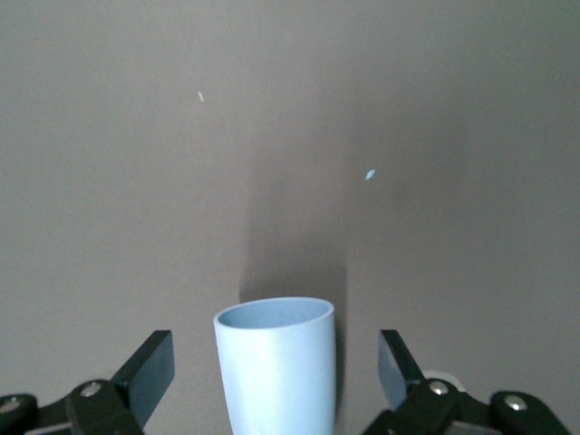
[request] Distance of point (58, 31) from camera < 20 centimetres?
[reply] no
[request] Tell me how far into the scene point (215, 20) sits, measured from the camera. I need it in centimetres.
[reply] 29.5
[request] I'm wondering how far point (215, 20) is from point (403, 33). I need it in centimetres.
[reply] 16.3
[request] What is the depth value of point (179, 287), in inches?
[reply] 10.5
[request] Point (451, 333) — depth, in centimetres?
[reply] 27.1
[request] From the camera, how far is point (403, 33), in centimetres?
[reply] 30.3
